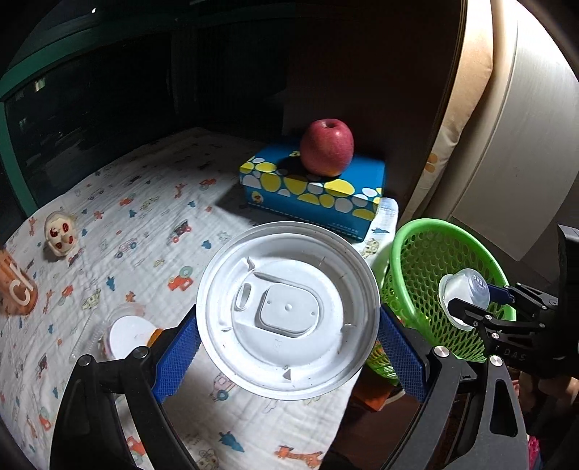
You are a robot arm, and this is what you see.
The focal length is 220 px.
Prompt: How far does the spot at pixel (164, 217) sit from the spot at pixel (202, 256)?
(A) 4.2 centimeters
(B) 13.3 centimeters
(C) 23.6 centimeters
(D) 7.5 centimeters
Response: B

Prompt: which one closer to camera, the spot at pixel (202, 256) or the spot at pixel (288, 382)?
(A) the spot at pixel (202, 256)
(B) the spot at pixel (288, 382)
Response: B

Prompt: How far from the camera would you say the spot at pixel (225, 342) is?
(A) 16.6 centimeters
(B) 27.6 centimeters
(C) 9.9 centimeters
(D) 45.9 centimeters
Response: C

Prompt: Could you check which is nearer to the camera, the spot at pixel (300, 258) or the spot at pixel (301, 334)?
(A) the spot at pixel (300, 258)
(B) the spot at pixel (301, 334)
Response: B

